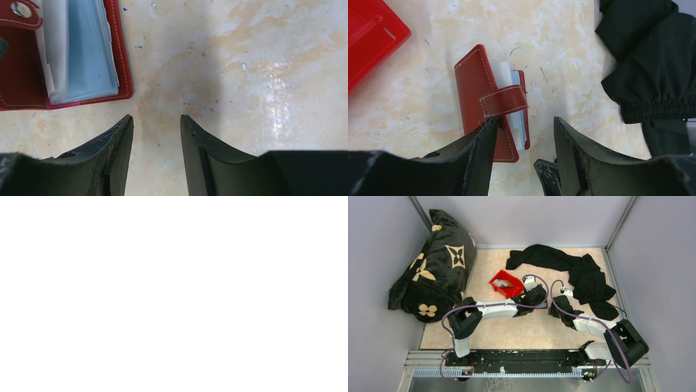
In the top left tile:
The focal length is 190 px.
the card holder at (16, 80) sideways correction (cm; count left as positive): +9.0
